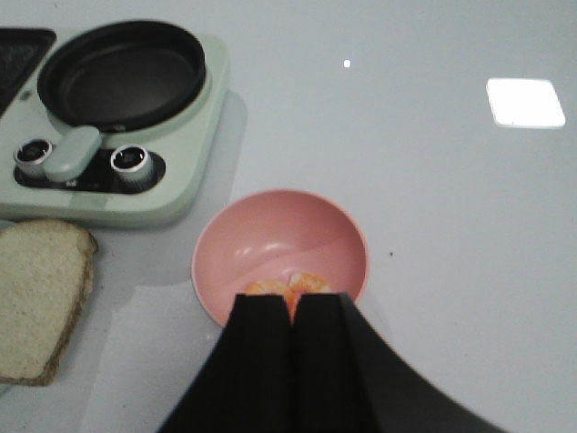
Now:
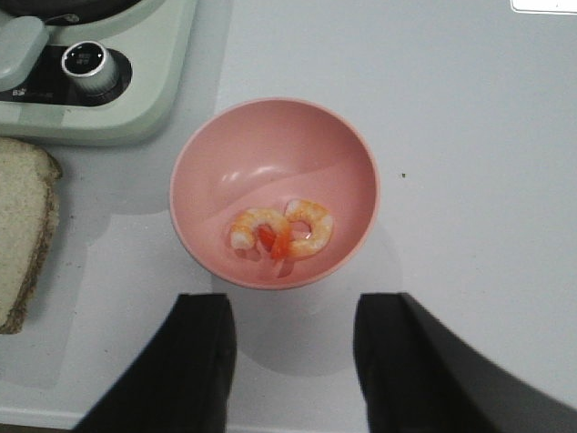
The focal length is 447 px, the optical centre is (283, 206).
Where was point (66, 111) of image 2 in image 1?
[109, 198]
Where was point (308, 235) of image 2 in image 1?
hidden
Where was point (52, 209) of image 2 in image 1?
[88, 278]
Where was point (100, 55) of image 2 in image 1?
[142, 155]
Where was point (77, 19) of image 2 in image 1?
[124, 128]
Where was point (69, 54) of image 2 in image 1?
[118, 154]
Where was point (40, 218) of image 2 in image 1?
[77, 285]
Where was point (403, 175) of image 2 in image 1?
[391, 254]
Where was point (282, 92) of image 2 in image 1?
[287, 185]
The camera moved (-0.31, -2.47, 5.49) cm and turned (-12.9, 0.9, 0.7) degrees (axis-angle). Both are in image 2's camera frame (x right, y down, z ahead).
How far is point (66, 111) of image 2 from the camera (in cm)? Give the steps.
Same point in image 1: (109, 198)
Lens distortion: small
With the camera's turn undone = (109, 198) rotated by (12.9, -0.9, -0.7) degrees = (95, 97)
Shift in x = 95 − 66 = 29 px
Pixels from centre = 95 − 283 = -188 px
Depth = (focal length × move right − pixels from centre × move ahead) / shift = (447 × (-0.31) − (-188) × 5.49) / 29 = (-138.57 − (-1032.12)) / 29 = 893.55 / 29 = 30.8 cm
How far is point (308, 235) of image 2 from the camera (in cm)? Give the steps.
Same point in image 1: hidden, so can't triangulate
Depth by eye ≈ 32.3 cm
